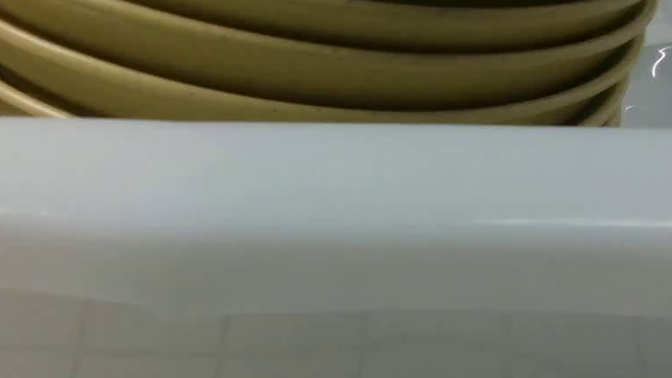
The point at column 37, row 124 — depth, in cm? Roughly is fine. Roughly 13cm
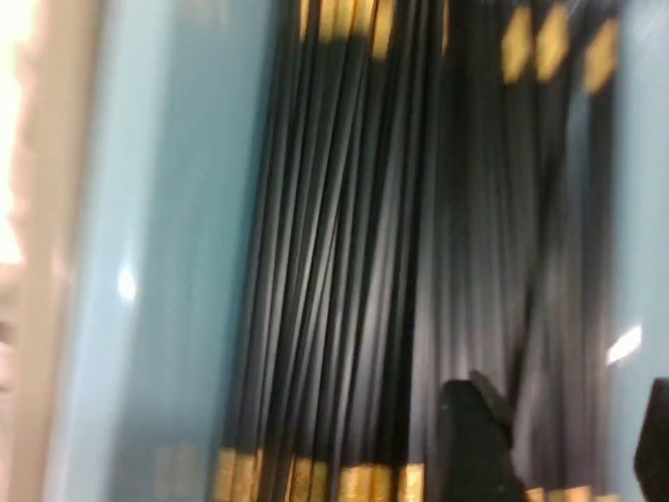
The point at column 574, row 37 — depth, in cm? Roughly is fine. Roughly 29cm
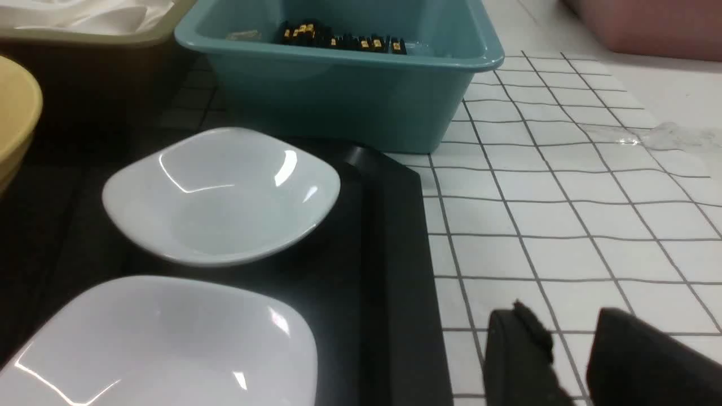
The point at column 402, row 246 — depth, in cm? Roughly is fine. Roughly 30cm
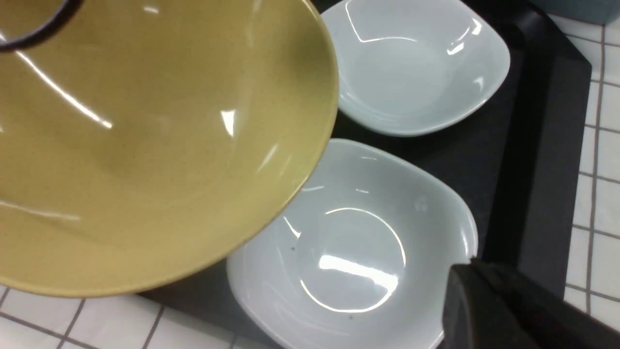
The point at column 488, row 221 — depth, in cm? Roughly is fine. Roughly 29cm
